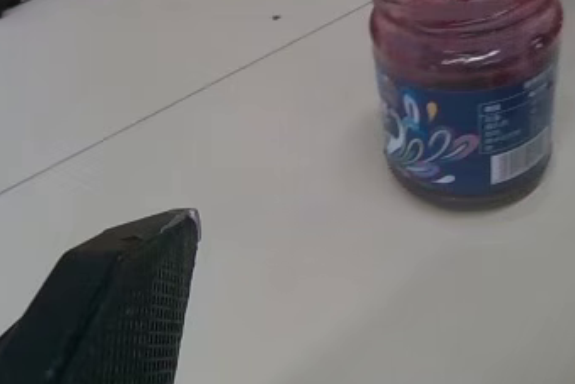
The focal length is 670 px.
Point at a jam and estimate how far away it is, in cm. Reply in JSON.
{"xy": [465, 19], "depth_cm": 17.3}
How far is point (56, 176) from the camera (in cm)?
26.2
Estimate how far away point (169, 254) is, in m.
0.088
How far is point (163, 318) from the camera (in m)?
0.085
